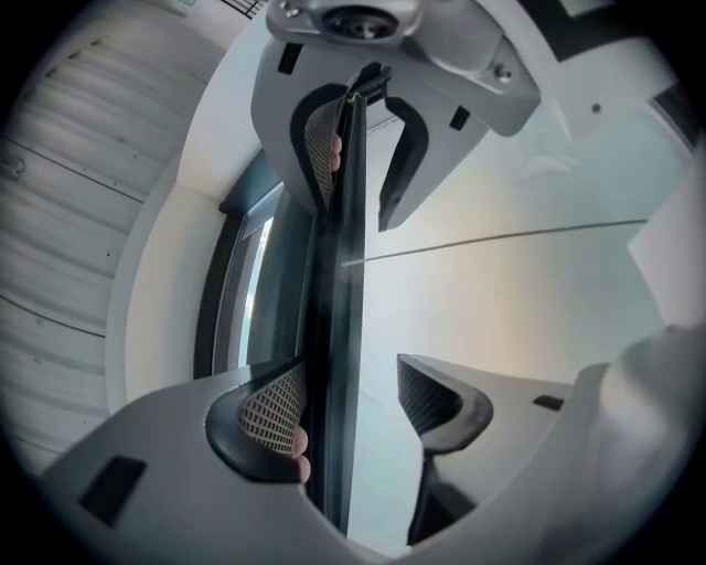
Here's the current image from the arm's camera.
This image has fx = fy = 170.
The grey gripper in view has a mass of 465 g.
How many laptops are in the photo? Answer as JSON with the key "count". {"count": 0}
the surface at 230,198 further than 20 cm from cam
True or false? true
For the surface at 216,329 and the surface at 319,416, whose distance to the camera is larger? surface at 216,329
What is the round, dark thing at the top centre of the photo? It looks like a camera lens set in a grey housing.
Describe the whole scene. A fisheye view shows grey gripper parts with dark, textured pads around a long, dark upright strip. Fingertips show beside the pads on the left. Behind are a pale, smooth surface on the right and a ribbed, light-coloured surface on the far left.
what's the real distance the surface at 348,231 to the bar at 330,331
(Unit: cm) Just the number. 7.7
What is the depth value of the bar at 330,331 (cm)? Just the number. 10.8
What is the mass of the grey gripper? The grey gripper has a mass of 465 g.
